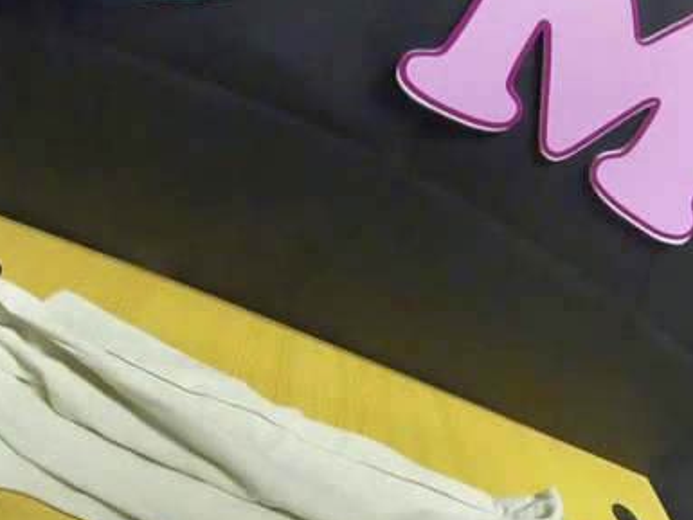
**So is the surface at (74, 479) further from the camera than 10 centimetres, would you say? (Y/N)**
Y

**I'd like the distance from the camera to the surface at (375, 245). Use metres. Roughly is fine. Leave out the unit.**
0.60

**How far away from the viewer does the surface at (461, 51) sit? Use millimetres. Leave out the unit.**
474

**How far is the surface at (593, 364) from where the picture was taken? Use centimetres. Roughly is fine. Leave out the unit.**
66

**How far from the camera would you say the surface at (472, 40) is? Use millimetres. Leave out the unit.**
469

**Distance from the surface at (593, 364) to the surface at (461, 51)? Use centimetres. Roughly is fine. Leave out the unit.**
44

